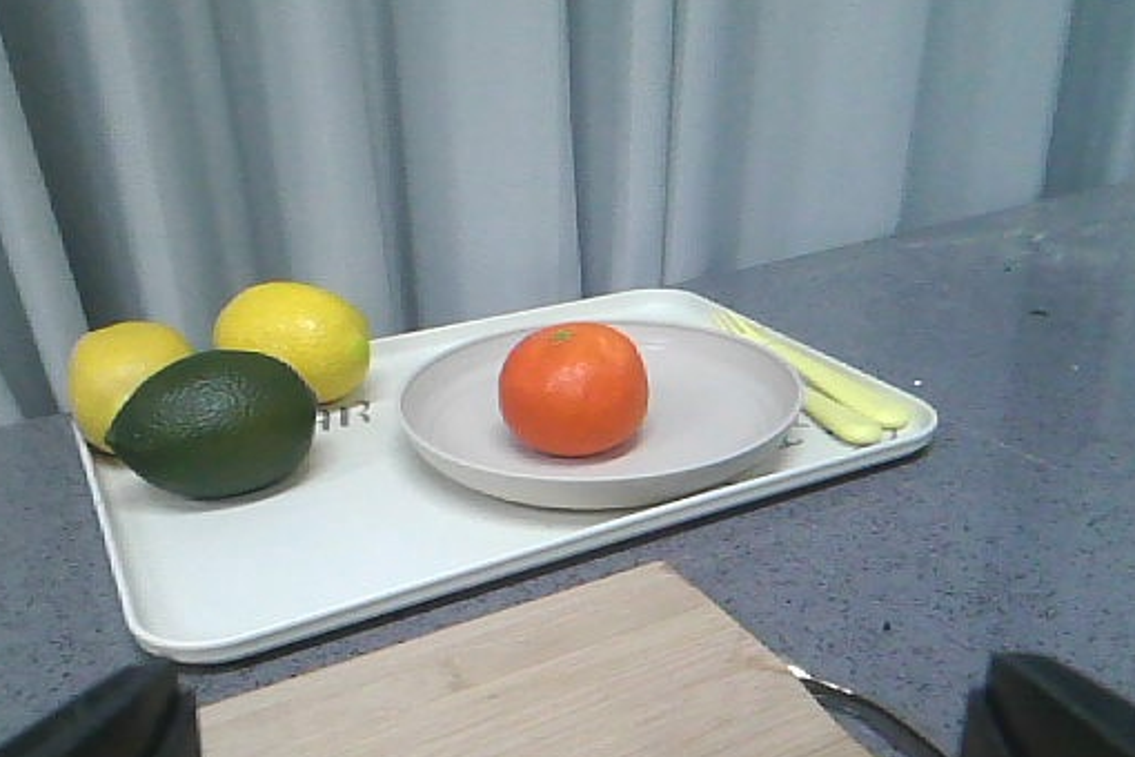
For the orange located at (573,390), the width is 68 mm.
In this image, the depth of the orange located at (573,390) is roughly 483 mm.
